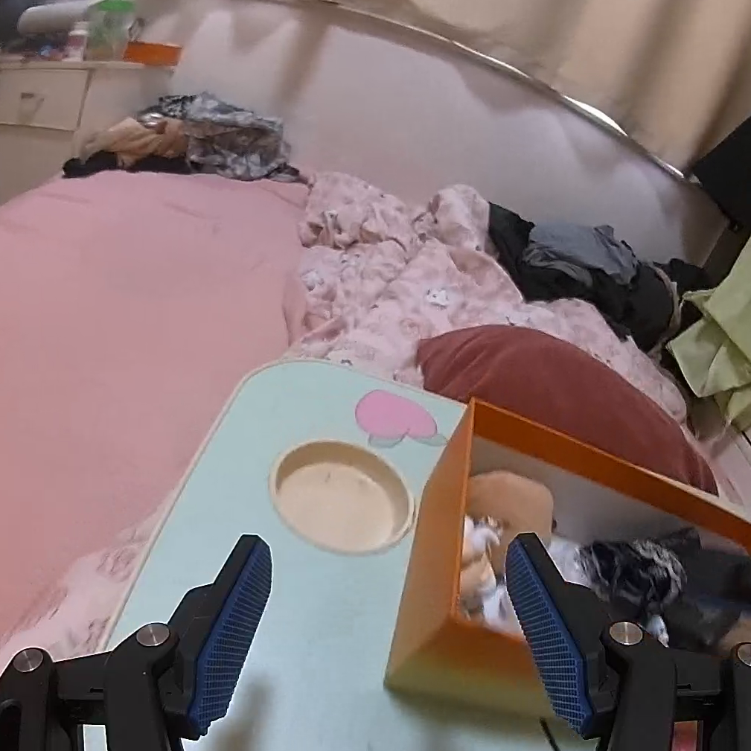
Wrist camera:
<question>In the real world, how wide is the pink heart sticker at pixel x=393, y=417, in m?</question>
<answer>0.06 m.</answer>
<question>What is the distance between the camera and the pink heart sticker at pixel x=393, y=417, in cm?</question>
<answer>31 cm.</answer>
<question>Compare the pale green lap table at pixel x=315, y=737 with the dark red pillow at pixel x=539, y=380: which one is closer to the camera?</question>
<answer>The pale green lap table.</answer>
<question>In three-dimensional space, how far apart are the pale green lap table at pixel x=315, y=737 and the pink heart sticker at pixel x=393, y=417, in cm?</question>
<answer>21 cm.</answer>
